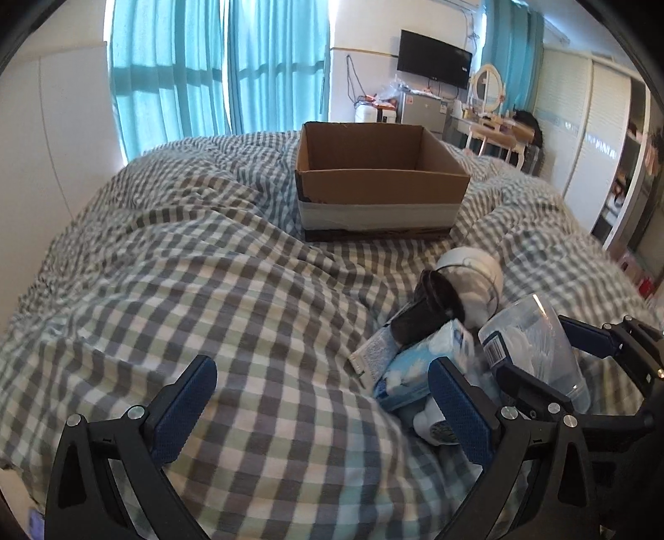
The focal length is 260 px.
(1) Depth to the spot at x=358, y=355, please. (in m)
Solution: The distance from the camera to the spot at x=358, y=355 is 0.179 meters.
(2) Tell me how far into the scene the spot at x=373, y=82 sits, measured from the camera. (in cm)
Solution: The spot at x=373, y=82 has a depth from the camera of 183.3 centimeters.
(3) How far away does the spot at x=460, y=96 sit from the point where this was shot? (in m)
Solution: From where the picture was taken, the spot at x=460, y=96 is about 1.863 meters away.
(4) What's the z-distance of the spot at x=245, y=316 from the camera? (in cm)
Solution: In camera coordinates, the spot at x=245, y=316 has a depth of 14.9 centimeters.
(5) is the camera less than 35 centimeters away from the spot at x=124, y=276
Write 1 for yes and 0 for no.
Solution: 1
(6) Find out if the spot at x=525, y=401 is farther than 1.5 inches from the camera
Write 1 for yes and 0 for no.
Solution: 1
